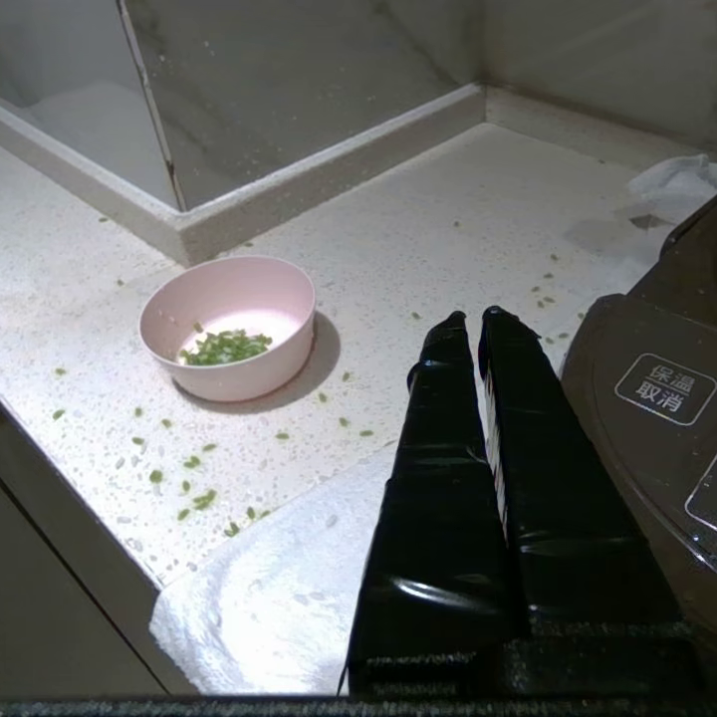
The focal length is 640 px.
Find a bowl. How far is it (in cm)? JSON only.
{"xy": [237, 292], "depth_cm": 47.7}
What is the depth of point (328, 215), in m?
0.603
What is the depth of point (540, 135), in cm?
71.3
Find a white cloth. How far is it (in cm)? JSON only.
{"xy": [251, 618], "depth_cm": 31.3}
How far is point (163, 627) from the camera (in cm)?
32.2
